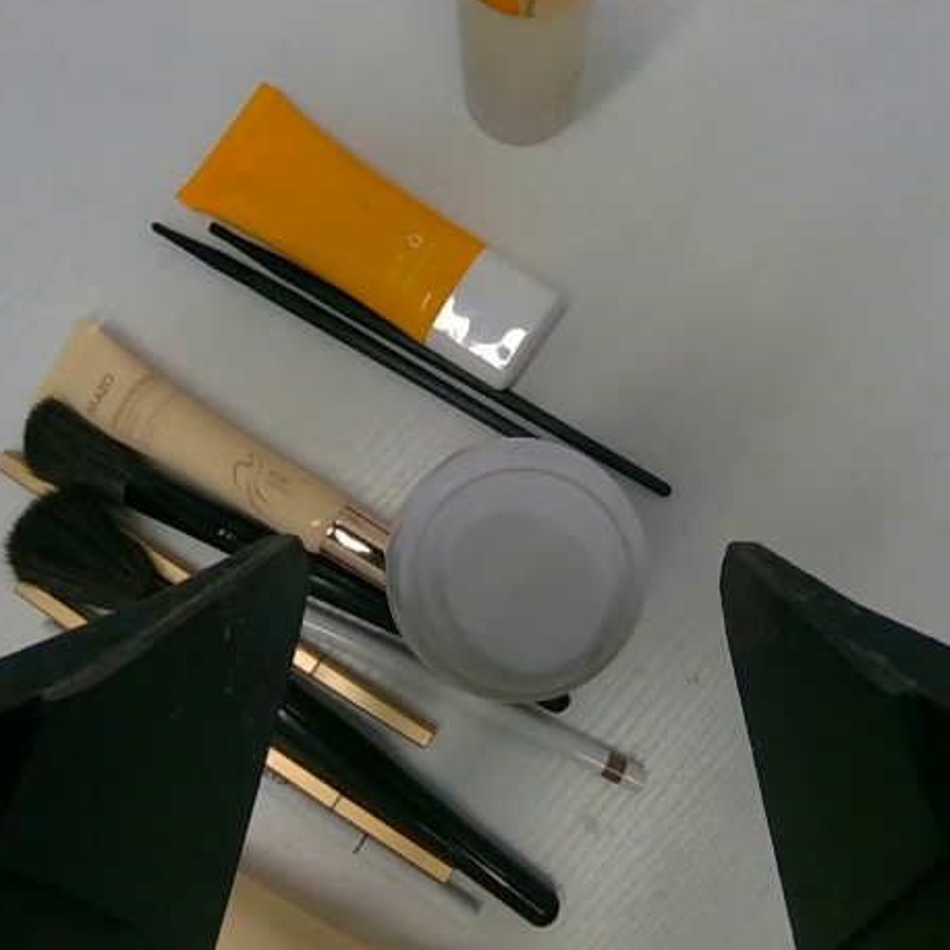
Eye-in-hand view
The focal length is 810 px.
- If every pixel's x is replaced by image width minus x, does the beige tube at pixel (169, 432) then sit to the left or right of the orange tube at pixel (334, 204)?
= right
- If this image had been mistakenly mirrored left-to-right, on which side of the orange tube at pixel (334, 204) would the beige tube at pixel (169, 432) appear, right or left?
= right
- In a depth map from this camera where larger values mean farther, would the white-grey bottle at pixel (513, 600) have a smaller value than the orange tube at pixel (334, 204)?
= yes
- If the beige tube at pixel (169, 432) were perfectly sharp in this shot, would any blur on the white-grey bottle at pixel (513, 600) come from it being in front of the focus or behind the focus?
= in front of the focus
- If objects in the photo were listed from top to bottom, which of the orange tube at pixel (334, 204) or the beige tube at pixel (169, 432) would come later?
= the beige tube
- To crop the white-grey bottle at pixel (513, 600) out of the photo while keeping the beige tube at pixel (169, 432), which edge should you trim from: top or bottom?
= bottom
